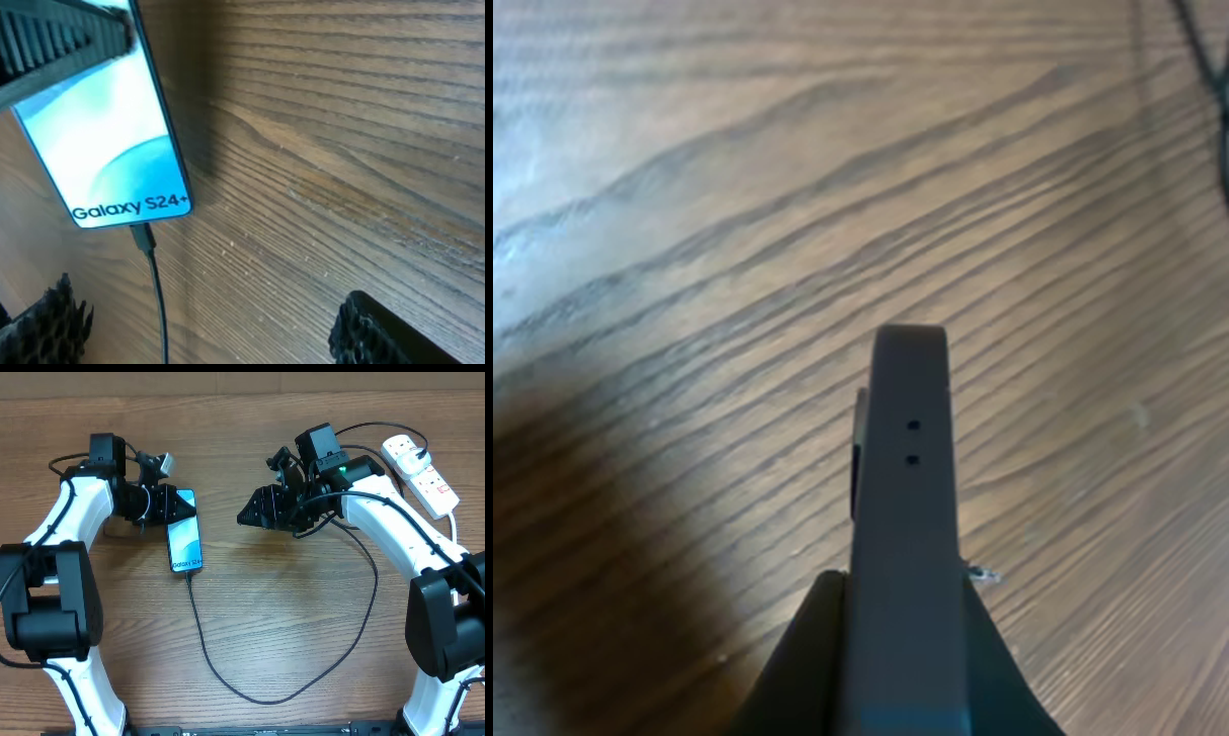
Tell me how much farther the gripper must advance to line up with the phone at (104, 112).
(A) 0.120 metres
(B) 0.085 metres
(C) 0.169 metres
(D) 0.239 metres
Answer: (A) 0.120 metres
How far to the side of the end effector does the phone at (104, 112) lie?
(A) 0.057 metres to the left
(B) 0.057 metres to the right
Answer: (A) 0.057 metres to the left
